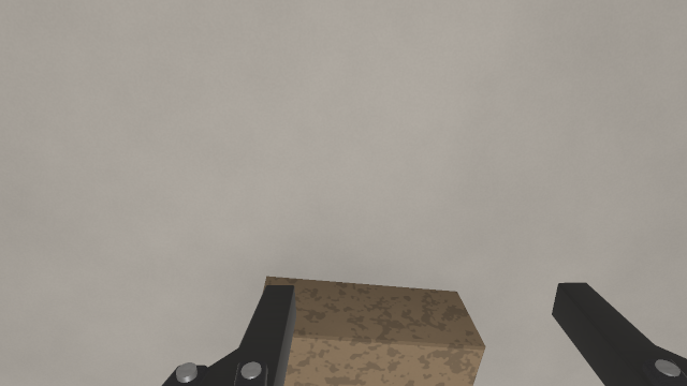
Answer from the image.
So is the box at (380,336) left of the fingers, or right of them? left
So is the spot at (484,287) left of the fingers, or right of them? right
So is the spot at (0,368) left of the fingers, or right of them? left
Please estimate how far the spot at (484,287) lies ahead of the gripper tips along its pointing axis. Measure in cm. ~3.2 cm
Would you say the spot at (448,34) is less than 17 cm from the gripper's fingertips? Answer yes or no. yes
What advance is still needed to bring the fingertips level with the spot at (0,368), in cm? ~2.1 cm
